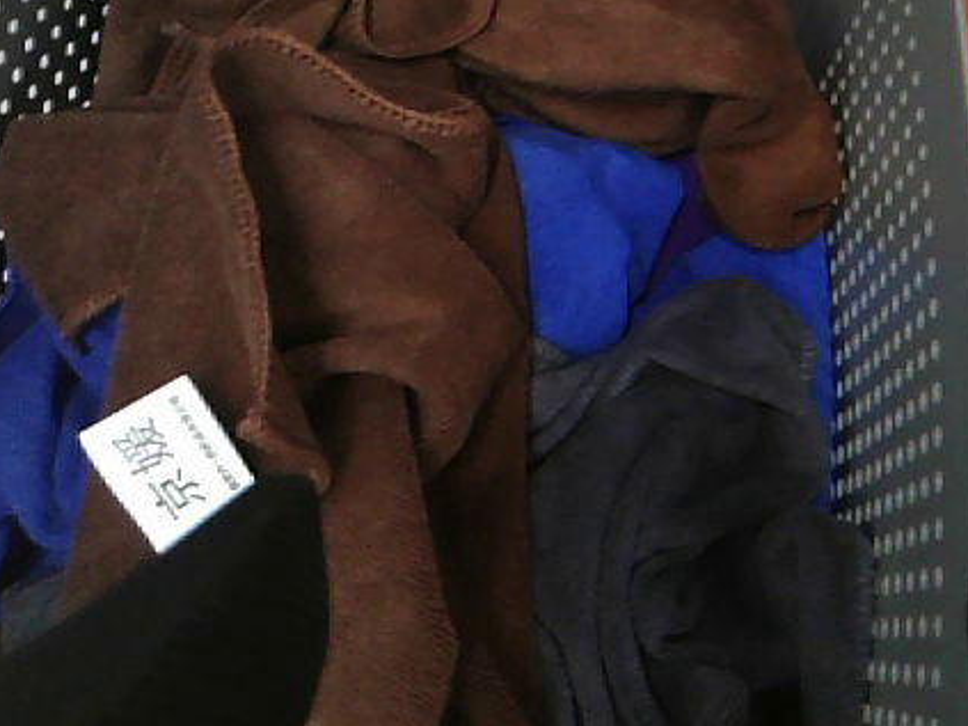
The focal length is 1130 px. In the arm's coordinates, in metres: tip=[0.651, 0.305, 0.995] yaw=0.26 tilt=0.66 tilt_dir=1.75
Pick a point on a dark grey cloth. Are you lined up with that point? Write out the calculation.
Dark grey cloth: pixel (687, 603)
Where the gripper would land if it went straight down: (587, 582)
Offset right in the image ≈ 0.026 m
Offset up in the image ≈ -0.005 m
Image right, in the arm's axes = (cos(yaw), sin(yaw)) = (cos(0.26), sin(0.26)) = (0.966, 0.257)
Image up, in the arm's axes = (-sin(yaw), cos(yaw)) = (-0.257, 0.966)
Move = offset right × image right + offset up × image up = 0.026 × (0.966, 0.257) + (-0.005) × (-0.257, 0.966) = (0.026, 0.002) m
New position = tip + move = (0.651, 0.305) + (0.026, 0.002) = (0.677, 0.307) m
Length of the move = √(0.026² + 0.002²) = 0.026 m
Lined up (within 0.02 m)? 0.026 ≥ 0.02, so no
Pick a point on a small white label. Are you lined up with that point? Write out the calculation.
Small white label: pixel (168, 463)
Where the gripper would land if it went straight down: (587, 582)
Offset right in the image ≈ -0.095 m
Offset up in the image ≈ 0.024 m
Image right, in the arm's axes = (cos(yaw), sin(yaw)) = (cos(0.26), sin(0.26)) = (0.966, 0.257)
Image up, in the arm's axes = (-sin(yaw), cos(yaw)) = (-0.257, 0.966)
Move = offset right × image right + offset up × image up = -0.095 × (0.966, 0.257) + 0.024 × (-0.257, 0.966) = (-0.098, -0.001) m
New position = tip + move = (0.651, 0.305) + (-0.098, -0.001) = (0.553, 0.304) m
Length of the move = √((-0.098)² + (-0.001)²) = 0.098 m
Lined up (within 0.02 m)? 0.098 ≥ 0.02, so no
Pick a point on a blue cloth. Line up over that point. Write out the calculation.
Blue cloth: pixel (582, 227)
Where the gripper would land if it went straight down: (587, 582)
Offset right in the image ≈ -0.004 m
Offset up in the image ≈ 0.102 m
Image right, in the arm's axes = (cos(yaw), sin(yaw)) = (cos(0.26), sin(0.26)) = (0.966, 0.257)
Image up, in the arm's axes = (-sin(yaw), cos(yaw)) = (-0.257, 0.966)
Move = offset right × image right + offset up × image up = -0.004 × (0.966, 0.257) + 0.102 × (-0.257, 0.966) = (-0.030, 0.098) m
New position = tip + move = (0.651, 0.305) + (-0.030, 0.098) = (0.621, 0.403) m
Length of the move = √((-0.030)² + 0.098²) = 0.102 m
Lined up to begin with (within 0.02 m)? 0.102 ≥ 0.02, so no
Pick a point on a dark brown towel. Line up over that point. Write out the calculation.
Dark brown towel: pixel (332, 170)
Where the gripper would land if it went straight down: (587, 582)
Offset right in the image ≈ -0.068 m
Offset up in the image ≈ 0.099 m
Image right, in the arm's axes = (cos(yaw), sin(yaw)) = (cos(0.26), sin(0.26)) = (0.966, 0.257)
Image up, in the arm's axes = (-sin(yaw), cos(yaw)) = (-0.257, 0.966)
Move = offset right × image right + offset up × image up = -0.068 × (0.966, 0.257) + 0.099 × (-0.257, 0.966) = (-0.091, 0.078) m
New position = tip + move = (0.651, 0.305) + (-0.091, 0.078) = (0.560, 0.383) m
Length of the move = √((-0.091)² + 0.078²) = 0.120 m
Lined up to begin with (within 0.02 m)? 0.120 ≥ 0.02, so no
